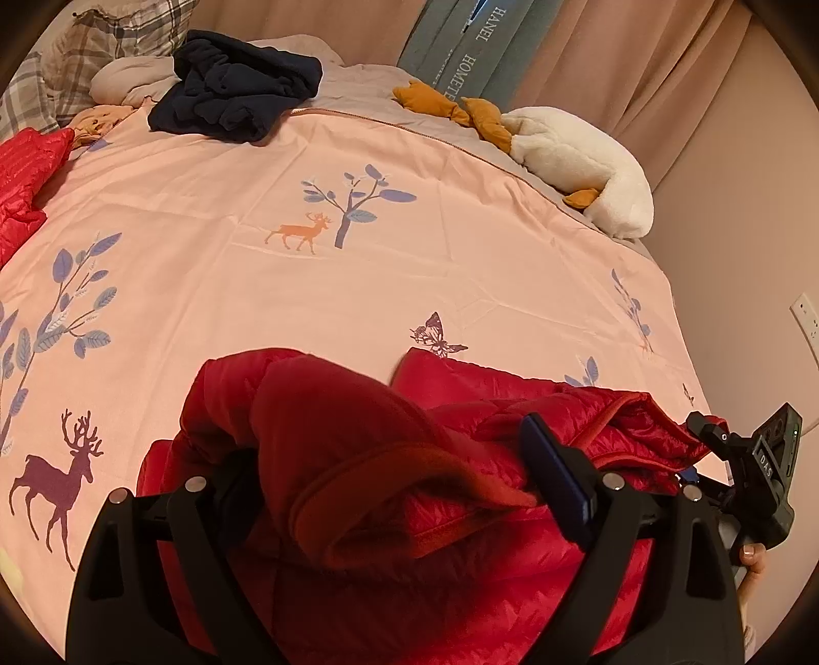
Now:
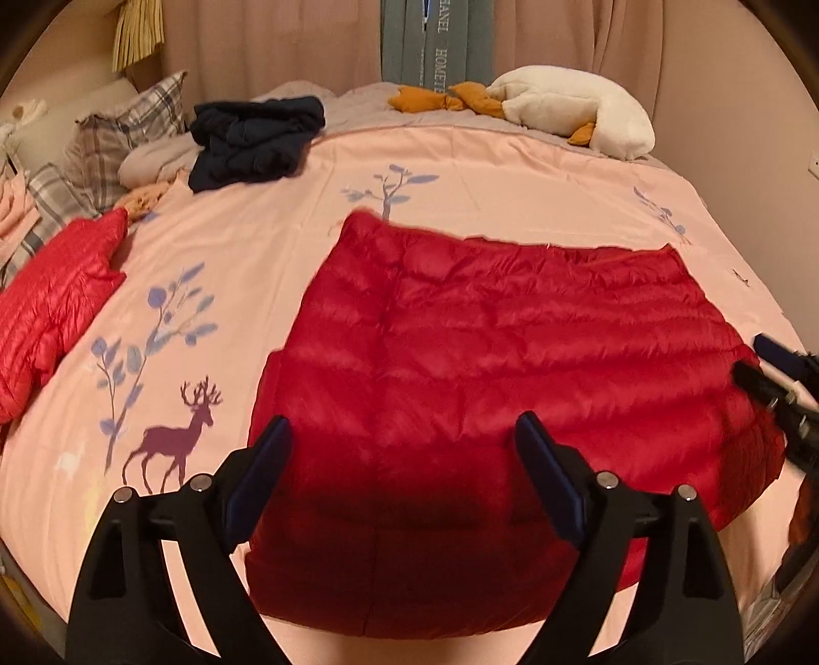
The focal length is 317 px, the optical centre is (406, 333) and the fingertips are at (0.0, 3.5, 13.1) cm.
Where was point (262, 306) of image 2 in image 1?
[162, 329]
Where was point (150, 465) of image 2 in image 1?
[34, 505]
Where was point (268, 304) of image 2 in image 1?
[170, 329]
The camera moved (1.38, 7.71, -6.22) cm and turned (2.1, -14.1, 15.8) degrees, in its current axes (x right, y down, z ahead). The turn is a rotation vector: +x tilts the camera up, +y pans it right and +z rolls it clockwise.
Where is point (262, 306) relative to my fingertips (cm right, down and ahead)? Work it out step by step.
In image 1: (162, 329)
Lens distortion: too large to triangulate
Estimated depth ≈ 29.6 cm
Right of the camera ≈ -14.6 cm
Down from the camera ≈ -2.7 cm
From the fingertips = (right, down, depth) - fingertips = (-14.6, -2.7, 29.6) - (0.0, 3.5, 13.1) = (-14.6, -6.2, 16.5) cm
Between the fingers? no
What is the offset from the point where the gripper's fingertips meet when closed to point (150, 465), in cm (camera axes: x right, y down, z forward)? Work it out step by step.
In image 1: (34, 505)
Lens distortion: too large to triangulate
Estimated depth ≈ 17.4 cm
Right of the camera ≈ -20.5 cm
Down from the camera ≈ 10.6 cm
From the fingertips = (right, down, depth) - fingertips = (-20.5, 10.6, 17.4) - (0.0, 3.5, 13.1) = (-20.5, 7.1, 4.3) cm
Between the fingers? no
